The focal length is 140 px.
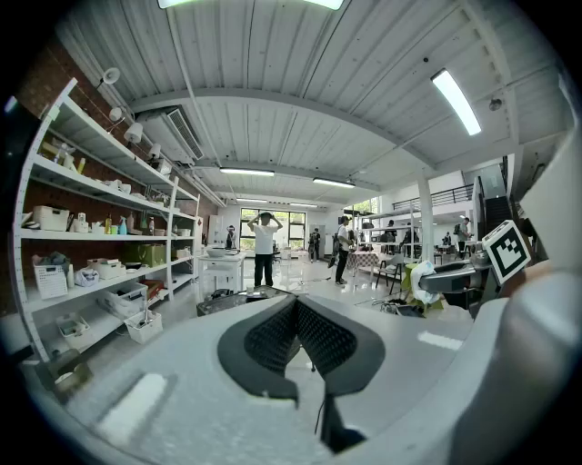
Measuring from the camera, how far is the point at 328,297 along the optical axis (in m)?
2.388

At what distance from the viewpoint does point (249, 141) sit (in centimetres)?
234.0

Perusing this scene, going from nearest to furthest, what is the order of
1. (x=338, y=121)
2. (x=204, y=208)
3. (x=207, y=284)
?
(x=338, y=121) < (x=207, y=284) < (x=204, y=208)

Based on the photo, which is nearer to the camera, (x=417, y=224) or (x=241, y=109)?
(x=241, y=109)

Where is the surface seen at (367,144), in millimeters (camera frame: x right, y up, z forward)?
(1431, 1607, 2204)

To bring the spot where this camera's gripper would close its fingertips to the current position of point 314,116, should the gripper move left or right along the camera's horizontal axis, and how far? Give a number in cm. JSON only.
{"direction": "right", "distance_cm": 31.3}

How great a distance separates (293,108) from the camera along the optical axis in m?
1.403

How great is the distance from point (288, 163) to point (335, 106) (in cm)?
184.5

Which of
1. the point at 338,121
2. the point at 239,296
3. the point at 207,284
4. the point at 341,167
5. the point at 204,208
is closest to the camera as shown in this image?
the point at 239,296

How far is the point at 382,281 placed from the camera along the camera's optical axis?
308.3cm

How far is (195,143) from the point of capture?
1.903 m

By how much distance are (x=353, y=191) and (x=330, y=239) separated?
6.915 ft

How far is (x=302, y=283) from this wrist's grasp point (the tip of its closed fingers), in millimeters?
3313

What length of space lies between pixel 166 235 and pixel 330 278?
3765mm

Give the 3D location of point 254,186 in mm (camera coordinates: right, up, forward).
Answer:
(-1397, 1511, 4728)

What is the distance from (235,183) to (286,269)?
3.502 meters

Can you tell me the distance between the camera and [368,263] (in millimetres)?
3083

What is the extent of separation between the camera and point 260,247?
2.487 metres

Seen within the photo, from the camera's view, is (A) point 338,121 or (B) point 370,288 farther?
(B) point 370,288

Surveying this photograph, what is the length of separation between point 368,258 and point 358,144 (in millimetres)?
2563

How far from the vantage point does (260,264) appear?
8.309ft

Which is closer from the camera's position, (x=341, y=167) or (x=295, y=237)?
(x=341, y=167)

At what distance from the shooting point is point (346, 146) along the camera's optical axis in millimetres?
2371

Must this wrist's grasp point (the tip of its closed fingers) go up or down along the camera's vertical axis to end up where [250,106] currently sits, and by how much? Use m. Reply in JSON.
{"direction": "up", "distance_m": 1.801}

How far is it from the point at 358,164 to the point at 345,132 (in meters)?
1.218

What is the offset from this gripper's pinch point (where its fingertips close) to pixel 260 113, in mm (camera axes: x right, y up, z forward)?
(-496, 1793, 1567)

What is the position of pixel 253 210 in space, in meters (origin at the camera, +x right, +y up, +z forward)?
(-1.537, 0.709, 5.171)
